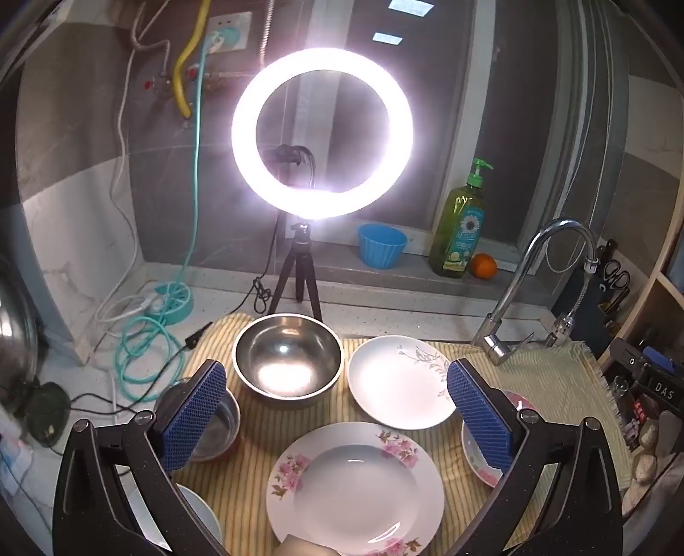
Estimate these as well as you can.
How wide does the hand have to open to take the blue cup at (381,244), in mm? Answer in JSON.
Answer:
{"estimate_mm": 96}
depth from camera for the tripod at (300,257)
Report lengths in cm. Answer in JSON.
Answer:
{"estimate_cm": 44.0}
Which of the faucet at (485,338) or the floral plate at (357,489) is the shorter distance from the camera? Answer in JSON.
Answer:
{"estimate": "floral plate"}
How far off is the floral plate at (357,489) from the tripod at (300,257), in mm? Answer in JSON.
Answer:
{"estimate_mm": 360}
